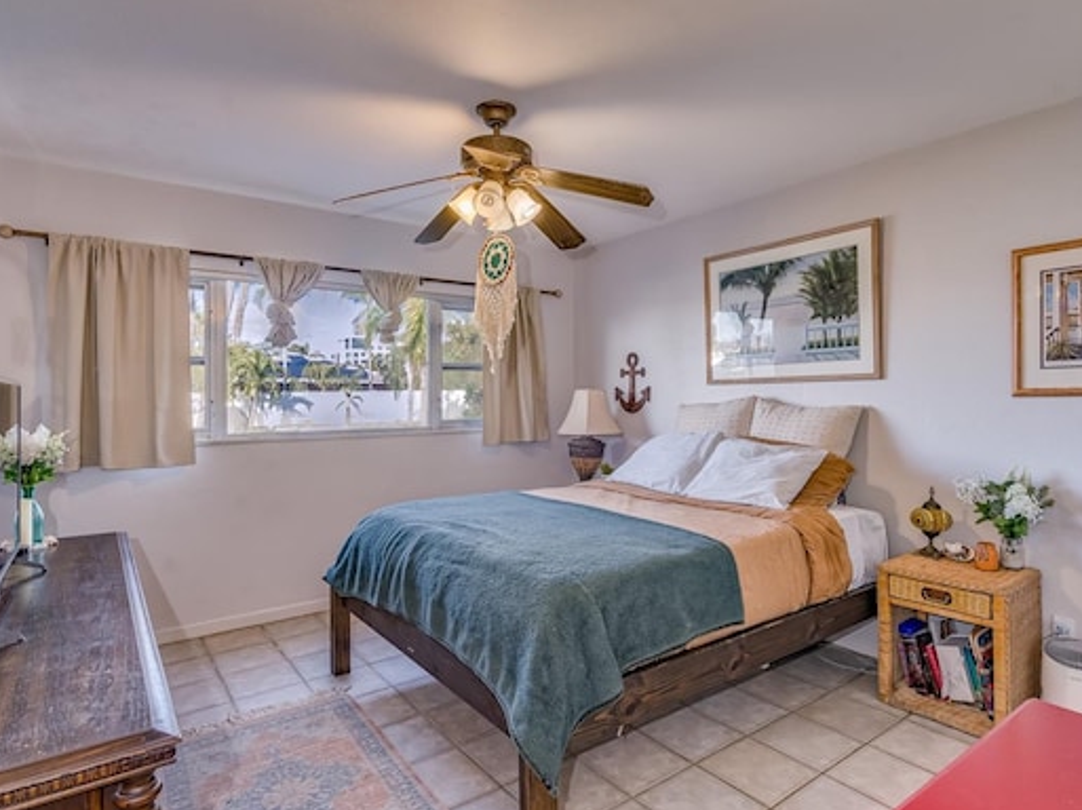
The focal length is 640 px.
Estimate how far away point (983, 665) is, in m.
2.639
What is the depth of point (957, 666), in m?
2.689
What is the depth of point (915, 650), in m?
2.834
